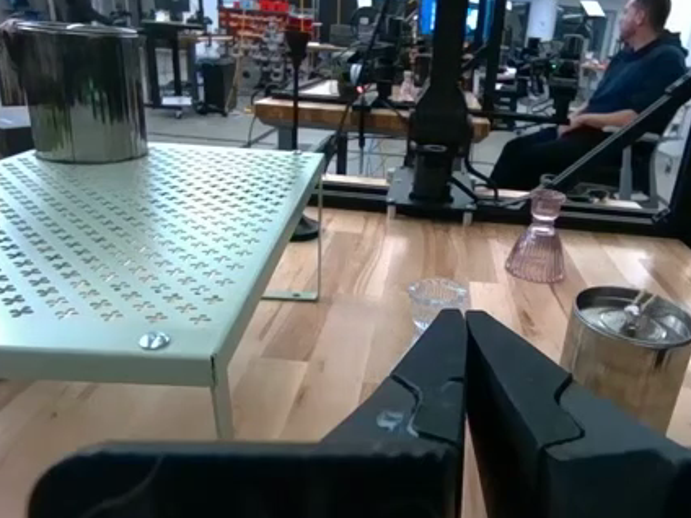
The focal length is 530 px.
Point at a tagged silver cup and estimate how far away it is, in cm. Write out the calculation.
Pixel: (631, 347)
Opposite edges: (567, 333), (684, 371)
Apparent size = √((684 - 567)² + (371 - 333)²) = 123 px
True size ≈ 7.1 cm
Distance from the camera = focal length · true size / apparent size = 530 · 7.1 / 123 = 30.6 cm
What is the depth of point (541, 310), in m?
0.569
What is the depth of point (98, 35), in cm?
35.9
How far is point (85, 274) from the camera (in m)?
0.223
